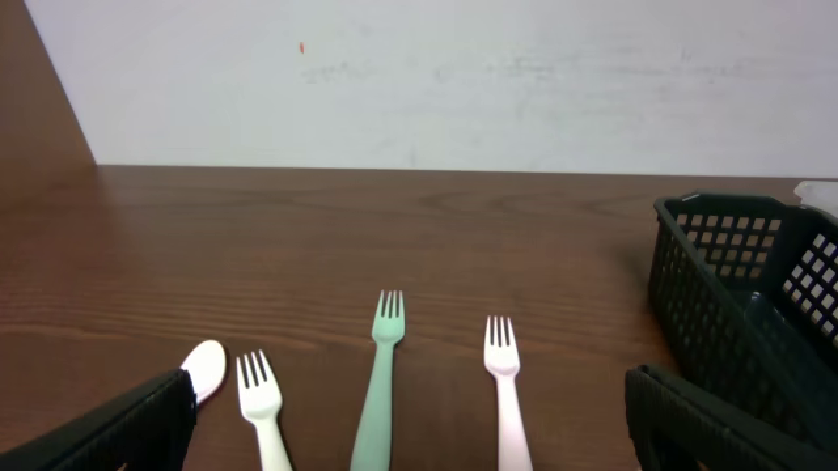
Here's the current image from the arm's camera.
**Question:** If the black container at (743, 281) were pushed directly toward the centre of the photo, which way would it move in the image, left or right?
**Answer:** left

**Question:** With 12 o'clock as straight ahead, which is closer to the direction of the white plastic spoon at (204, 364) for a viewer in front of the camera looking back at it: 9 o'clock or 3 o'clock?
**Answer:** 3 o'clock

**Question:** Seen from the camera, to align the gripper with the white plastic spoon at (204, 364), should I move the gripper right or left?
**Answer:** left

